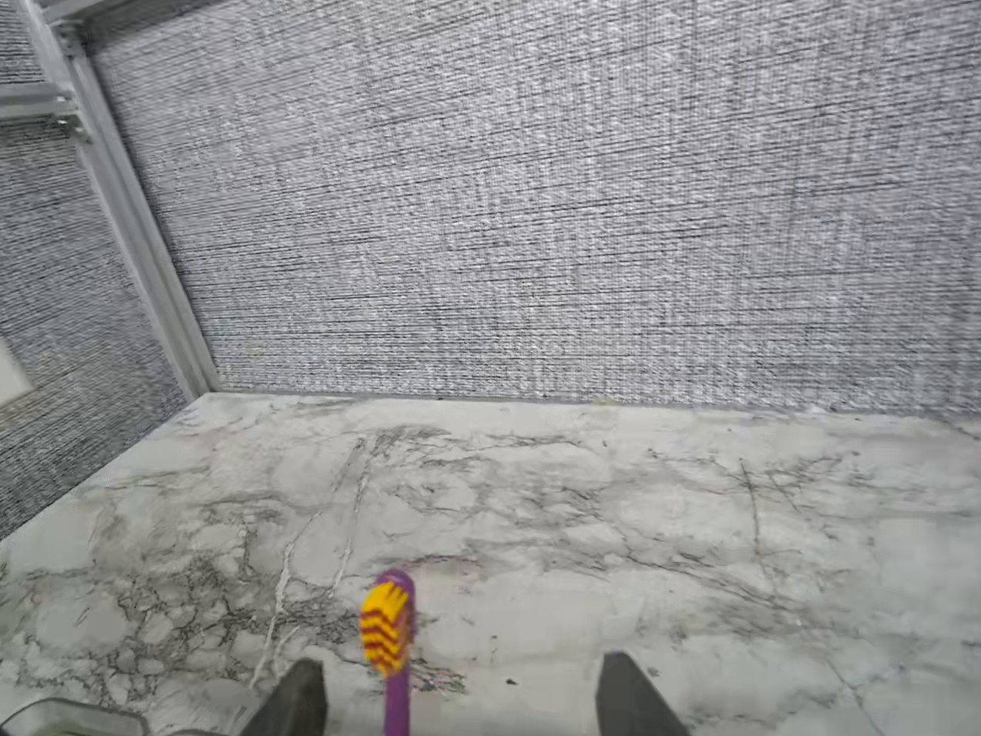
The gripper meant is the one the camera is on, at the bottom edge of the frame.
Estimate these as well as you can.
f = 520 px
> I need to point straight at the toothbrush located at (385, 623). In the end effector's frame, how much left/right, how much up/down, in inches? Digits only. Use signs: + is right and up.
-0.9, -1.4
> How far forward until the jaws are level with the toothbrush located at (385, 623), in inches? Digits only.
1.8
